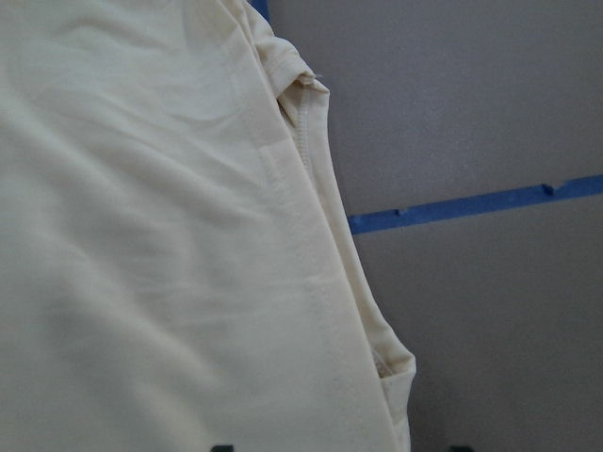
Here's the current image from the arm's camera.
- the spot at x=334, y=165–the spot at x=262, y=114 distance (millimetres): 49
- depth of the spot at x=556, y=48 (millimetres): 251
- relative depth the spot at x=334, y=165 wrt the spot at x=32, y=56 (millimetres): -37
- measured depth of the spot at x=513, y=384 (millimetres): 184
